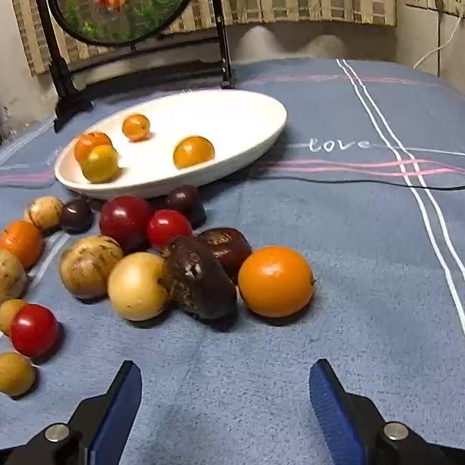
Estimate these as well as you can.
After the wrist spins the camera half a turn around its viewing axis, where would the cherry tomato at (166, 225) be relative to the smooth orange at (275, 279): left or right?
right

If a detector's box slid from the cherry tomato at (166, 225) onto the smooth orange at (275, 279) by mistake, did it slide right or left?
right

